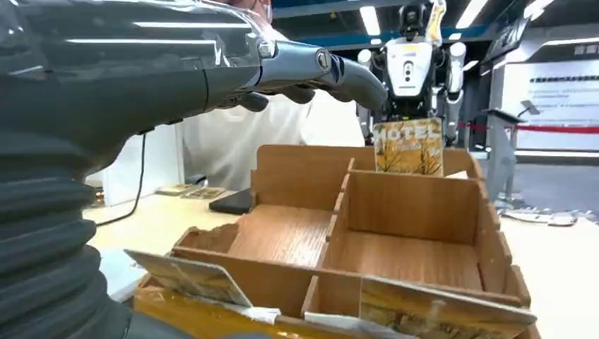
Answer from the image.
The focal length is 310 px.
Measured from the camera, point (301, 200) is 30.0 centimetres away.
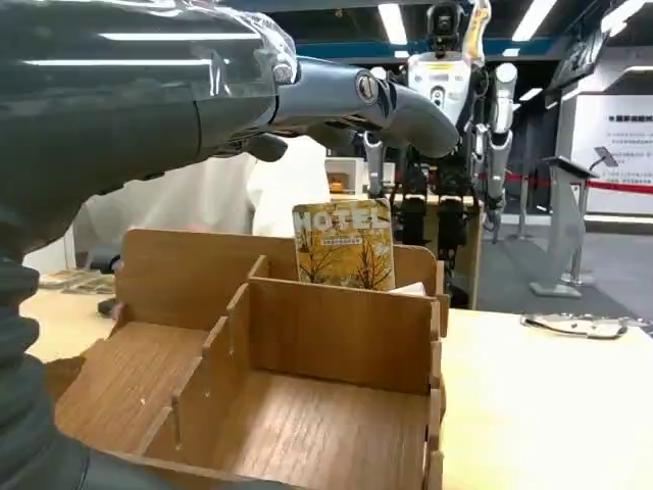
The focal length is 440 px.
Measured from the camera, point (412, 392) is 22.8 centimetres away.
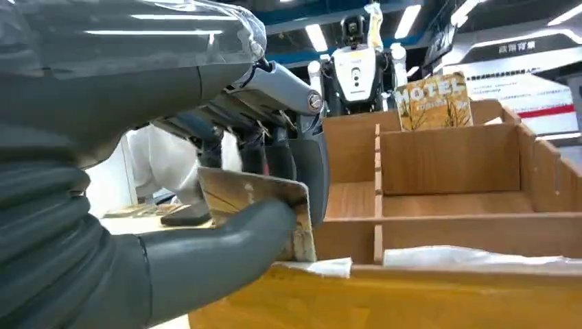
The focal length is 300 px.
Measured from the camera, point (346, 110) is 207.9 centimetres away.
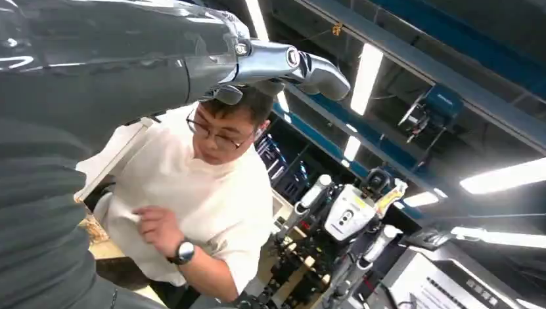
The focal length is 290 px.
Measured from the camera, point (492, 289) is 597.6 centimetres away.
